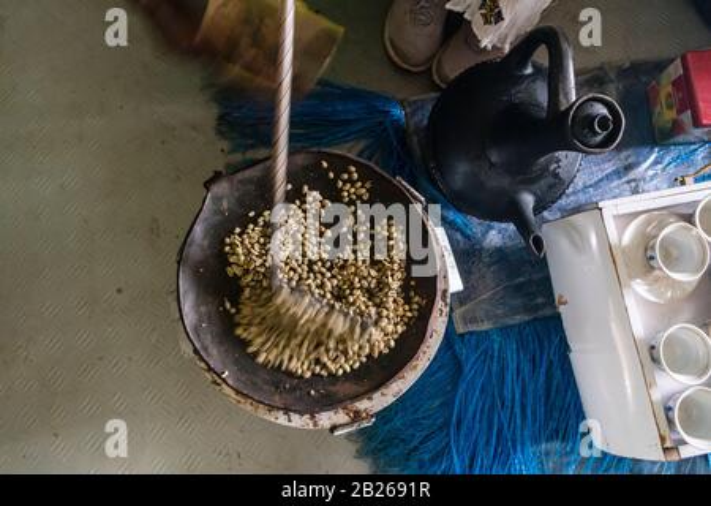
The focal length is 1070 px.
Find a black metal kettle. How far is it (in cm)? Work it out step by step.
Pixel: (517, 135)
Edge pixels: (457, 207), (572, 56)
Size in the image = sqrt((572 - 457)^2 + (207 - 56)^2) = 190 px
Physical size: about 22.2 cm
Depth = focal length * physical size / size in the image = 1070 * 22.2 / 190 = 125.0 cm
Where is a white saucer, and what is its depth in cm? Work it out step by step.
Pixel: (642, 266)
Edge pixels: (640, 217), (664, 302)
Size in the image = sqrt((664 - 640)^2 + (302 - 217)^2) = 88 px
Physical size: about 10.7 cm
Depth = focal length * physical size / size in the image = 1070 * 10.7 / 88 = 130.1 cm
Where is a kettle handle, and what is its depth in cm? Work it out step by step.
Pixel: (555, 65)
Edge pixels: (531, 32), (569, 105)
Size in the image = sqrt((569 - 531)^2 + (105 - 32)^2) = 82 px
Physical size: about 8.8 cm
Depth = focal length * physical size / size in the image = 1070 * 8.8 / 82 = 114.8 cm
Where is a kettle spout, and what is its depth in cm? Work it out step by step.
Pixel: (528, 223)
Edge pixels: (520, 192), (539, 256)
Size in the image = sqrt((539 - 520)^2 + (256 - 192)^2) = 67 px
Physical size: about 7.8 cm
Depth = focal length * physical size / size in the image = 1070 * 7.8 / 67 = 124.6 cm
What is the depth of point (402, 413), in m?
1.43
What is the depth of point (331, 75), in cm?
148.0
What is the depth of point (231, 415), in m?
1.44
